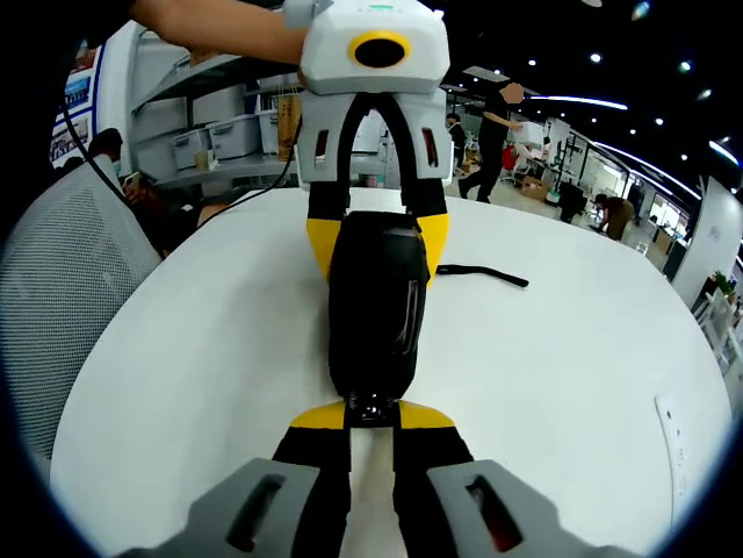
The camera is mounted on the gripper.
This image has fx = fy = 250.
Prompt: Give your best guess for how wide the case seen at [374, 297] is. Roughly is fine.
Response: Best guess: 4cm.

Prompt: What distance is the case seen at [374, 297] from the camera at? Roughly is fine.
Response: 10cm, roughly.

